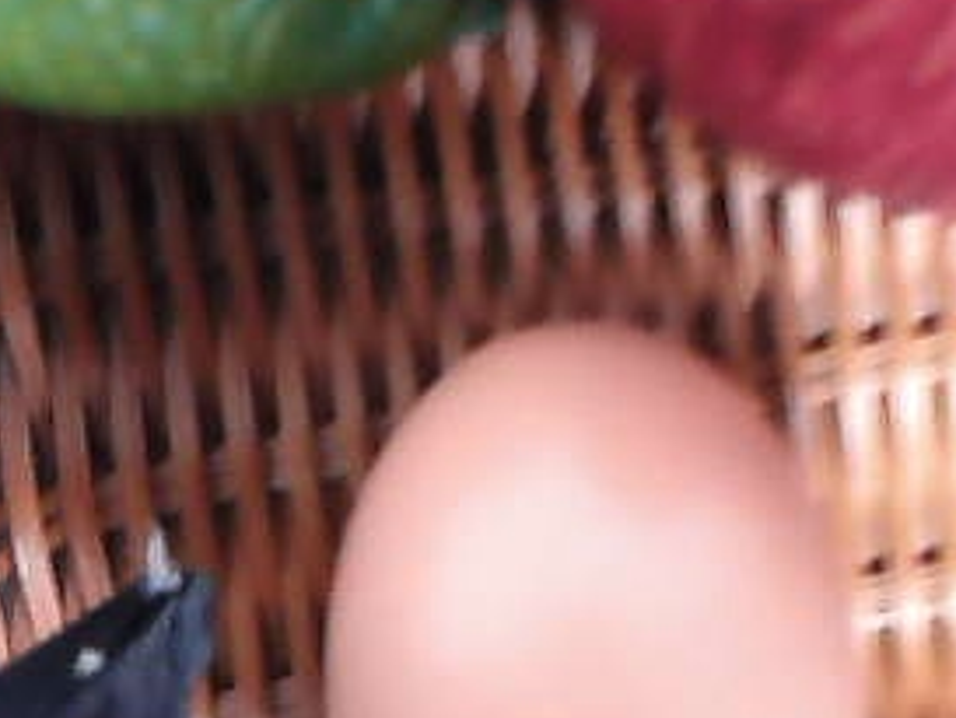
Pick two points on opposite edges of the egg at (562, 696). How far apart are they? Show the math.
Physical span ≈ 4.2 cm
Endpoints: (327, 696), (863, 696)
Apparent span = 863 - 327 = 536 px
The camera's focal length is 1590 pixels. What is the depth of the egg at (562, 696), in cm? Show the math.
Distance = focal length * physical span / apparent span = 1590 * 4.2 / 536 = 12.5 cm
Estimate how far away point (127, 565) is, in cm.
15.4
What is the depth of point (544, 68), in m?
0.150
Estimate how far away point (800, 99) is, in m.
0.094
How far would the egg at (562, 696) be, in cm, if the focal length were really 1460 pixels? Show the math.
Distance = focal length * physical span / apparent span = 1460 * 4.2 / 536 = 11.4 cm
